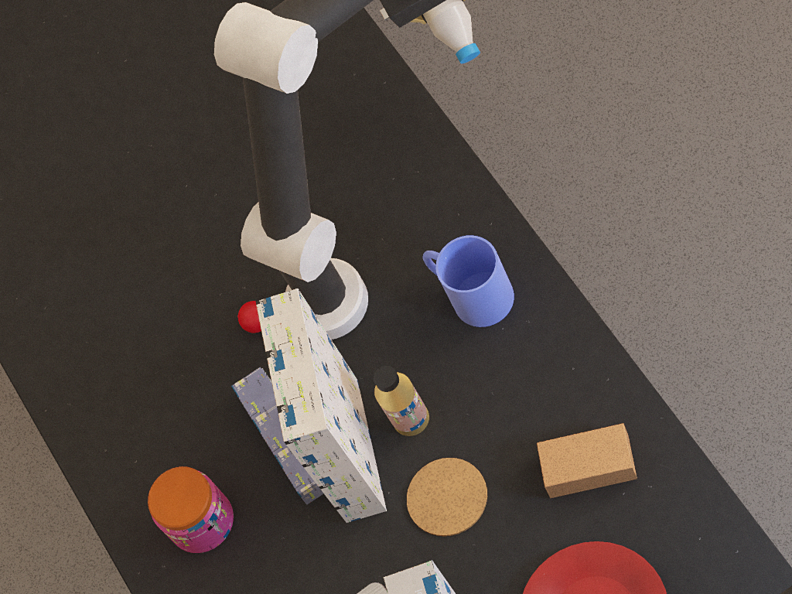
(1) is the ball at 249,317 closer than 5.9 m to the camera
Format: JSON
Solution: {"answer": true}
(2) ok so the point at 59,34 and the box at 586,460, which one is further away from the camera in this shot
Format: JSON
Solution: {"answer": "point at 59,34"}
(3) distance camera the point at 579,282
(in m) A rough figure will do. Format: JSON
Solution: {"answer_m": 3.8}
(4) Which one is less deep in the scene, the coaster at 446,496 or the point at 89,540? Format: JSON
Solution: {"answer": "coaster at 446,496"}
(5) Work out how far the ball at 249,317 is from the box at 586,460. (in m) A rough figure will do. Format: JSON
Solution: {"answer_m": 0.5}
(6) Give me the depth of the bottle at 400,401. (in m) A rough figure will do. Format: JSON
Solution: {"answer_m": 2.7}
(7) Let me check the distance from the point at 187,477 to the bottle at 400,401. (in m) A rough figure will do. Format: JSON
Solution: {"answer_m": 0.3}
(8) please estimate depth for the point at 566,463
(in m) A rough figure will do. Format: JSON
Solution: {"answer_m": 2.7}
